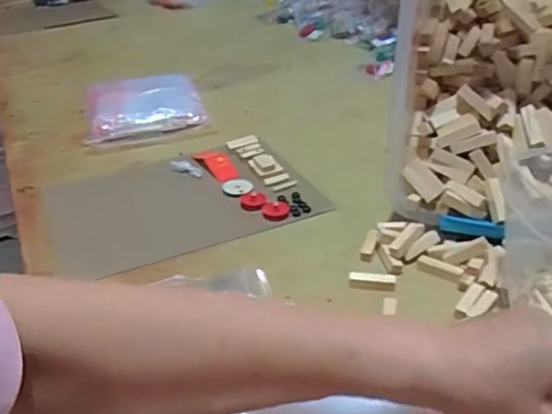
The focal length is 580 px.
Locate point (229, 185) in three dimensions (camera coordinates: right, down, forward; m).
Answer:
(-0.055, -0.025, 0.685)

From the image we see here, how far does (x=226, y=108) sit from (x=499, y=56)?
445mm

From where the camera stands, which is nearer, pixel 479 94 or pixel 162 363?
pixel 162 363

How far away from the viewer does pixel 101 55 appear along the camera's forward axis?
129.3 cm

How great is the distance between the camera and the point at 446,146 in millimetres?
549

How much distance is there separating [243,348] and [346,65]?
0.823m

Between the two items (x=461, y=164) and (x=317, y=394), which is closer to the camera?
(x=317, y=394)

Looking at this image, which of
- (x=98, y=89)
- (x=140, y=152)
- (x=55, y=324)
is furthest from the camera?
(x=98, y=89)

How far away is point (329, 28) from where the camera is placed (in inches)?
48.53

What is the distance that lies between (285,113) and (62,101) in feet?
1.297

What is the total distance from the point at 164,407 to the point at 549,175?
0.395 m

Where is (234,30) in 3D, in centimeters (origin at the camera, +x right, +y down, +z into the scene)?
(-9.3, -40.1, 131.6)

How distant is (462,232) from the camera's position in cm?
54.6

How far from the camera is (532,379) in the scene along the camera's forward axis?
31.2 centimetres

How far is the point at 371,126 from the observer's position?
818 mm

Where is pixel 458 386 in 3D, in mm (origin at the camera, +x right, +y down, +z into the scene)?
(97, 95, 306)

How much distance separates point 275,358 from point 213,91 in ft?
2.364

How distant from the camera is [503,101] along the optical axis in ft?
1.732

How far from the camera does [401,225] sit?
1.827 feet

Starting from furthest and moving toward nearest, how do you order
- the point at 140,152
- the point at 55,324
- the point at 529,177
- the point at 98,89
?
the point at 98,89, the point at 140,152, the point at 529,177, the point at 55,324

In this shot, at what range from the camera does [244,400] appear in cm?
32.0

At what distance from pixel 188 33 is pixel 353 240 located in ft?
3.193
